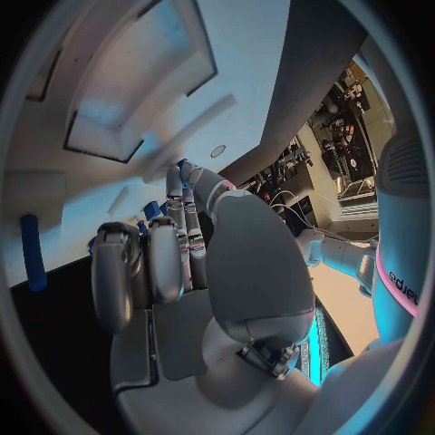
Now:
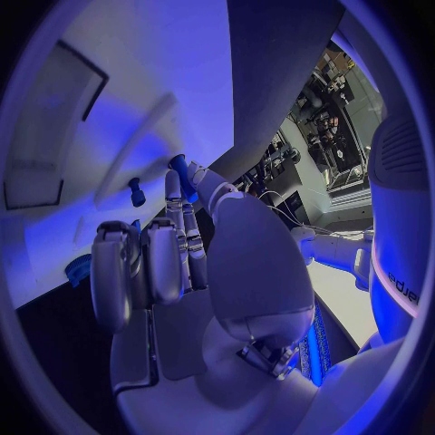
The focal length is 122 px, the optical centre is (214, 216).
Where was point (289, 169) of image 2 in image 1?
[302, 172]
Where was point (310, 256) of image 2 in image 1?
[318, 258]
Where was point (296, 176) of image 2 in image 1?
[309, 180]
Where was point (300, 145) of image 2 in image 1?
[314, 150]
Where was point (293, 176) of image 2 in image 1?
[305, 180]
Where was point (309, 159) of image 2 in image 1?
[322, 164]
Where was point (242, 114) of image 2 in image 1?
[272, 118]
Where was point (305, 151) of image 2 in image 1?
[319, 157]
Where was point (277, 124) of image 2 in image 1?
[297, 128]
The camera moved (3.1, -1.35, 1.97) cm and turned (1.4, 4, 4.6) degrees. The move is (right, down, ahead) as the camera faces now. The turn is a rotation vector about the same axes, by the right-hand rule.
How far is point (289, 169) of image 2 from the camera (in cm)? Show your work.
In image 1: (302, 172)
Lens distortion: too large to triangulate
Depth by eye ≈ 132.2 cm
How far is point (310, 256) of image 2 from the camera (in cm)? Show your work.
In image 1: (318, 258)
Lens distortion: too large to triangulate
Depth by eye ≈ 36.5 cm
